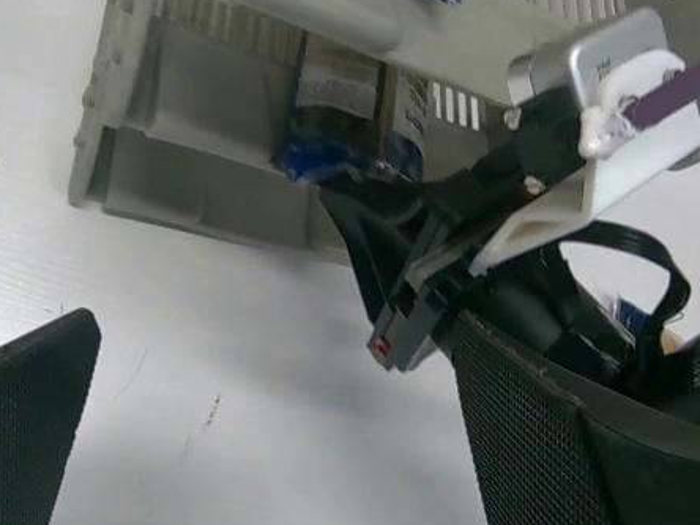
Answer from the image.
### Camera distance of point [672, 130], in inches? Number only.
7.1

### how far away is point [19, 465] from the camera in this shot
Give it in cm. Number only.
10.3

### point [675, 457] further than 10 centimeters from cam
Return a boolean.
False

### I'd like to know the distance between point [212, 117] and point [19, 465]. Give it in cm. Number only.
21.3

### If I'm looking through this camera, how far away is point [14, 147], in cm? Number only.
35.2

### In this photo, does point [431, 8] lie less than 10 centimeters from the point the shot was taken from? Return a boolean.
False

